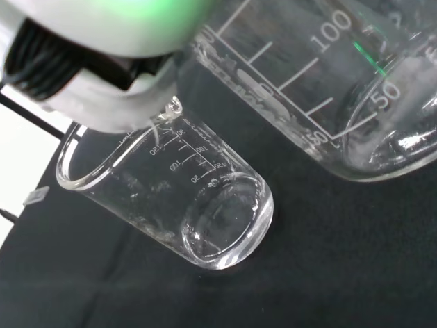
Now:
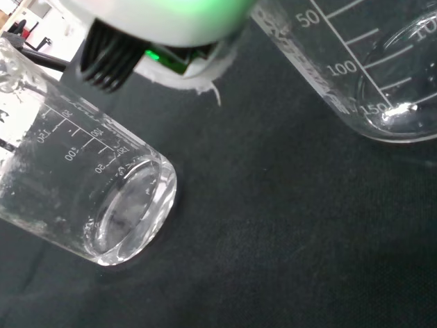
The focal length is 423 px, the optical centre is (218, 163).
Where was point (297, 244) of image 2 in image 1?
[417, 282]
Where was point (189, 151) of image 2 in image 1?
[282, 172]
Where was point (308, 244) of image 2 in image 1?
[428, 283]
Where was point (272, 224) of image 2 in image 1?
[388, 259]
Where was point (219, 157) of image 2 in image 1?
[318, 184]
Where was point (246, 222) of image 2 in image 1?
[359, 252]
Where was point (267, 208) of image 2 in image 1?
[381, 243]
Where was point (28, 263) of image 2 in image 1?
[107, 253]
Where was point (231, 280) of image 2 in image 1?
[349, 303]
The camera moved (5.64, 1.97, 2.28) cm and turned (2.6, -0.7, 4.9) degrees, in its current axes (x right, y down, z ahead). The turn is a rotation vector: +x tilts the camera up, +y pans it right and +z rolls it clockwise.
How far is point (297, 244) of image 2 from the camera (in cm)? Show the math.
In image 1: (417, 282)
Lens distortion: small
Corrected for the turn = (417, 282) rotated by (-2.6, 0.7, -4.9) degrees = (436, 286)
Shift in x = 436 - 297 = 139 px
Pixels from centre = 436 - 218 = 218 px
Depth = (focal length * move right - pixels from centre * move ahead) / shift = (423 * 5.64 - 218 * 2.28) / 139 = (2385.72 - 497.04) / 139 = 1888.68 / 139 = 13.6 cm
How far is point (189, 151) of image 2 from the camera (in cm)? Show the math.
In image 1: (282, 172)
Lens distortion: small
Corrected for the turn = (282, 172) rotated by (-2.6, 0.7, -4.9) degrees = (289, 186)
Shift in x = 289 - 189 = 100 px
Pixels from centre = 289 - 218 = 71 px
Depth = (focal length * move right - pixels from centre * move ahead) / shift = (423 * 5.64 - 71 * 2.28) / 100 = (2385.72 - 161.88) / 100 = 2223.84 / 100 = 22.2 cm
